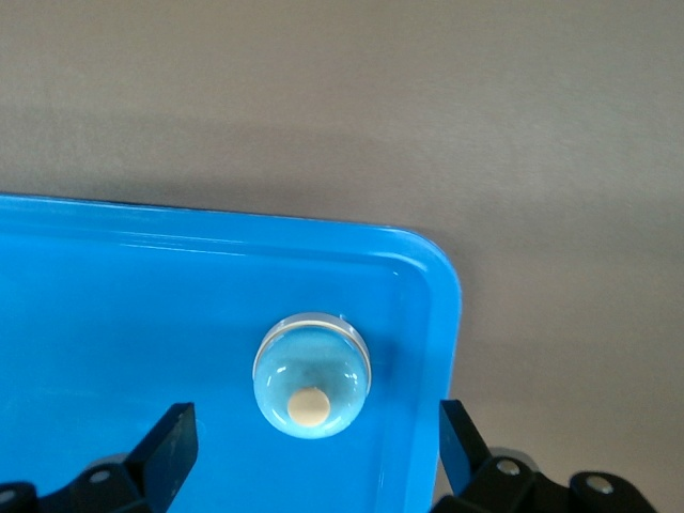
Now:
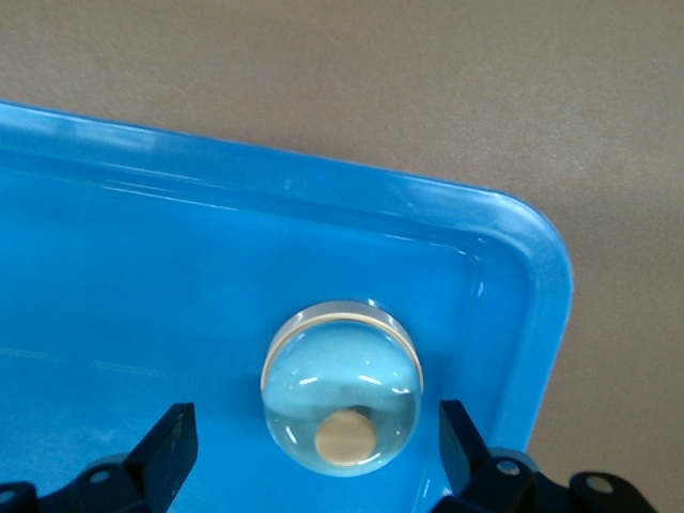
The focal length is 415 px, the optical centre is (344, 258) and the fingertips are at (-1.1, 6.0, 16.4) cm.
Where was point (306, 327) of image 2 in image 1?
[281, 332]
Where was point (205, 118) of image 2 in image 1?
[200, 192]
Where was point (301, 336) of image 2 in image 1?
[278, 338]
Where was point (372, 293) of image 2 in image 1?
[329, 304]
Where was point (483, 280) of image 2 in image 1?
[404, 289]
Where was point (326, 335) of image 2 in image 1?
[294, 336]
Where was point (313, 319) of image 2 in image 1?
[286, 326]
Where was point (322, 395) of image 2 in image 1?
[291, 379]
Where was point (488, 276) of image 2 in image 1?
[407, 286]
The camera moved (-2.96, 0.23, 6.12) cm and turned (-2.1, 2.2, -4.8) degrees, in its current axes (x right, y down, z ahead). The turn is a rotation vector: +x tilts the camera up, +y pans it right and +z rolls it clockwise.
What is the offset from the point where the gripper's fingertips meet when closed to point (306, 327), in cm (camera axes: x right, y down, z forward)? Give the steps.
In image 1: (281, 332)
Lens distortion: small
Without the rotation = (281, 332) rotated by (2.1, -2.2, 4.8) degrees = (260, 311)
Disparity in x = 260 - 306 = -46 px
Pixels from centre = 260 - 344 = -84 px
Depth = (focal length * move right - pixels from centre * move ahead) / disparity = (415 * (-2.96) - (-84) * 6.12) / (-46) = (-1228.4 - (-514.08)) / (-46) = -714.32 / (-46) = 15.5 cm
Right of the camera = (x - centre x) * depth / focal length = (306 - 344) * 15.5 / 415 = -1.4 cm
Down from the camera = (y - centre y) * depth / focal length = (327 - 258) * 15.5 / 415 = 2.6 cm
From the fingertips = (right, down, depth) - fingertips = (-1.4, 2.6, 15.5) - (-1.1, 6.0, 16.4) = (-0.3, -3.4, -0.9) cm
Between the fingers? no
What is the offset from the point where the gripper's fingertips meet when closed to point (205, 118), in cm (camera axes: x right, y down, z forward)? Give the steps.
In image 1: (200, 192)
Lens distortion: small
Without the rotation = (200, 192) rotated by (2.1, -2.2, 4.8) degrees = (188, 162)
Disparity in y = 162 - 118 = 44 px
Pixels from centre = 162 - 258 = -96 px
Depth = (focal length * move down - pixels from centre * move ahead) / disparity = (415 * 0.23 - (-96) * 6.12) / 44 = (95.45 - (-587.52)) / 44 = 682.97 / 44 = 15.5 cm
Right of the camera = (x - centre x) * depth / focal length = (205 - 344) * 15.5 / 415 = -5.2 cm
Down from the camera = (y - centre y) * depth / focal length = (118 - 258) * 15.5 / 415 = -5.2 cm
From the fingertips = (right, down, depth) - fingertips = (-5.2, -5.2, 15.5) - (-1.1, 6.0, 16.4) = (-4.1, -11.2, -0.9) cm
Between the fingers? no
